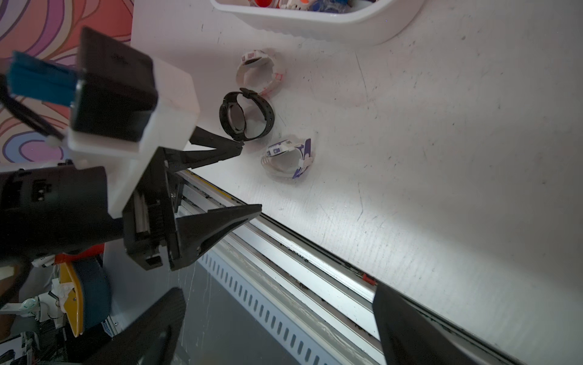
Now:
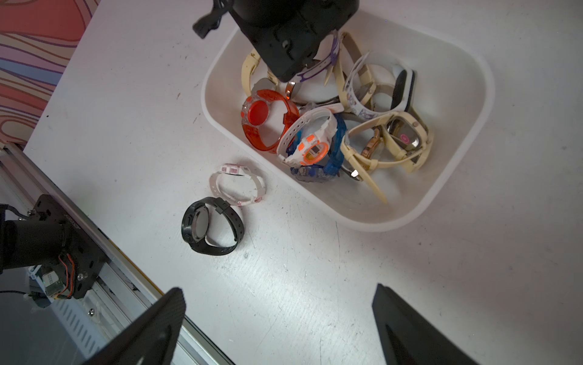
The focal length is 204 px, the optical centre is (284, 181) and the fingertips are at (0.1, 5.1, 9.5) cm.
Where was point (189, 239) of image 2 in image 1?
[230, 131]
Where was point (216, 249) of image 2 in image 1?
[254, 138]
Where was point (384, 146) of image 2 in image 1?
out of view
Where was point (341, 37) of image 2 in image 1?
out of view
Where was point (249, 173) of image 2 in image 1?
[266, 55]
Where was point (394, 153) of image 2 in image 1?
out of view
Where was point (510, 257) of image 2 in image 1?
out of view
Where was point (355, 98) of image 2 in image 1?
out of view
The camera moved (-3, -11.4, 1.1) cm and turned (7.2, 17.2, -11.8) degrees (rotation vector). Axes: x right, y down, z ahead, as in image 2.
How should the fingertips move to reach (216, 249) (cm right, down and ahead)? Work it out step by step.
In image 1: (254, 138)
Lens distortion: small, but non-square pixels can throw off triangulation
Depth ≈ 24.9 cm
Right of the camera ≈ -8.2 cm
Down from the camera ≈ 7.7 cm
Offset = (right, down, depth) - fingertips = (-8.2, 7.7, 24.9) - (0.1, 5.1, 9.5) = (-8.3, 2.6, 15.4) cm
Between the fingers? no
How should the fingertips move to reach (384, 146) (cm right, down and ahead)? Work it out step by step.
In image 1: out of view, so can't triangulate
Depth ≈ 20.7 cm
Right of the camera ≈ 10.2 cm
Down from the camera ≈ -3.4 cm
Offset = (right, down, depth) - fingertips = (10.2, -3.4, 20.7) - (0.1, 5.1, 9.5) = (10.1, -8.5, 11.2) cm
Between the fingers? no
